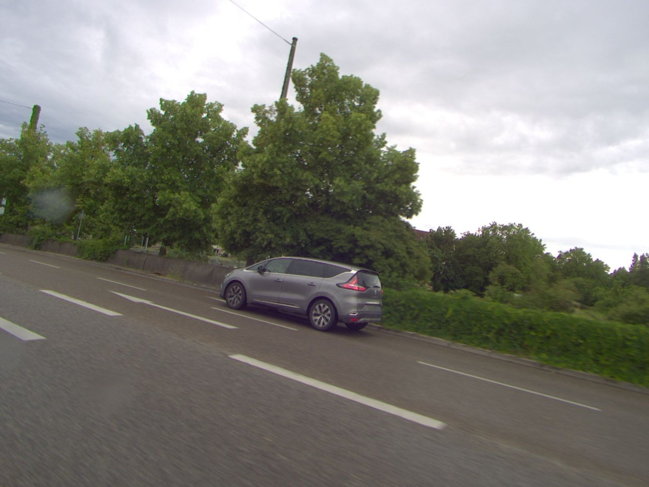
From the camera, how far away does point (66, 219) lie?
28.6m

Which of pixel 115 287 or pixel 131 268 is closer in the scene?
pixel 115 287

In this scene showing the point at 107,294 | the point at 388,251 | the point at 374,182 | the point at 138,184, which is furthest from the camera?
the point at 138,184

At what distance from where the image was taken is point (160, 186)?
803 inches

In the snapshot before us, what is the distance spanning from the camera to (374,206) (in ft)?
56.0

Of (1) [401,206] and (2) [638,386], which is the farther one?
(1) [401,206]

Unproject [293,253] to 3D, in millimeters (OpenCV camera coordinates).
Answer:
(-1157, 370, 15263)

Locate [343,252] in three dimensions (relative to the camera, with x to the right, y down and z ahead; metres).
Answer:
(0.70, 0.30, 14.23)

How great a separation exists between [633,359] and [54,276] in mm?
15627

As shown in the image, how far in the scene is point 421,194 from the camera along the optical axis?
14.5m

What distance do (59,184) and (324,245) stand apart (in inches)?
838

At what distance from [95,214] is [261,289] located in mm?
22052

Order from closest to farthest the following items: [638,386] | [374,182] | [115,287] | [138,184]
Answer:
1. [638,386]
2. [115,287]
3. [374,182]
4. [138,184]

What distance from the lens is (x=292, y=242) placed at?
14.6 metres

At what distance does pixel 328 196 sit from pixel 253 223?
3.31 m

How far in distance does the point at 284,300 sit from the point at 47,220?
3114 centimetres

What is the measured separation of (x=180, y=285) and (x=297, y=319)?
7537 mm

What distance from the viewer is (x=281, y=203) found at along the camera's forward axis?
56.4 ft

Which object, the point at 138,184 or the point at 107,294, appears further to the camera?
the point at 138,184

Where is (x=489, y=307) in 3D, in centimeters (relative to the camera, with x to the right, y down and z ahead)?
(442, 164, 1044)

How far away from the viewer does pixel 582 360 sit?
883 centimetres

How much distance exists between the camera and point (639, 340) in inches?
334

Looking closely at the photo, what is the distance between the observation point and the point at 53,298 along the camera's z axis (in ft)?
27.2
